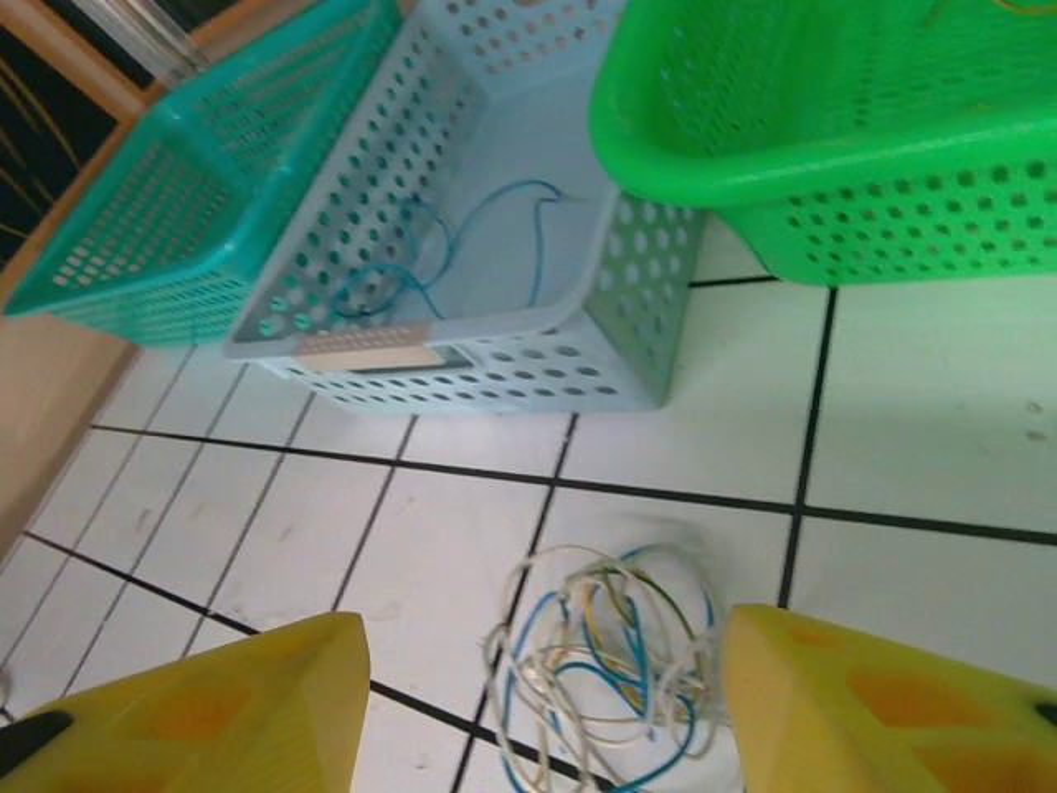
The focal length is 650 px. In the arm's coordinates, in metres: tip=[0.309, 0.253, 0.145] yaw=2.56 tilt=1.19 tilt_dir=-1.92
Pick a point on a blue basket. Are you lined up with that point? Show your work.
Blue basket: at (644, 298)
Spot straight below the gripper: (784, 773)
Error right in the picture ≈ -0.003 m
Error up in the picture ≈ 0.155 m
Picture right, in the arm's axes = (cos(yaw), sin(yaw)) = (cos(2.56), sin(2.56)) = (-0.836, 0.549)
Picture up, in the arm's axes = (-sin(yaw), cos(yaw)) = (-0.549, -0.836)
Move = error right × picture right + error up × picture up = -0.003 × (-0.836, 0.549) + 0.155 × (-0.549, -0.836) = (-0.083, -0.131) m
Goal = tip + move = (0.309, 0.253) + (-0.083, -0.131) = (0.226, 0.122) m
Length of the move = √((-0.083)² + (-0.131)²) = 0.155 m
Lined up (within 0.02 m)? 0.155 ≥ 0.02, so no
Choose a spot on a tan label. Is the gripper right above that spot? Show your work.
Tan label: at (383, 352)
Spot straight below the gripper: (784, 773)
Error right in the picture ≈ -0.093 m
Error up in the picture ≈ 0.138 m
Picture right, in the arm's axes = (cos(yaw), sin(yaw)) = (cos(2.56), sin(2.56)) = (-0.836, 0.549)
Picture up, in the arm's axes = (-sin(yaw), cos(yaw)) = (-0.549, -0.836)
Move = error right × picture right + error up × picture up = -0.093 × (-0.836, 0.549) + 0.138 × (-0.549, -0.836) = (0.002, -0.166) m
Goal = tip + move = (0.309, 0.253) + (0.002, -0.166) = (0.311, 0.087) m
Length of the move = √(0.002² + (-0.166)²) = 0.166 m
Lined up (within 0.02 m)? 0.166 ≥ 0.02, so no
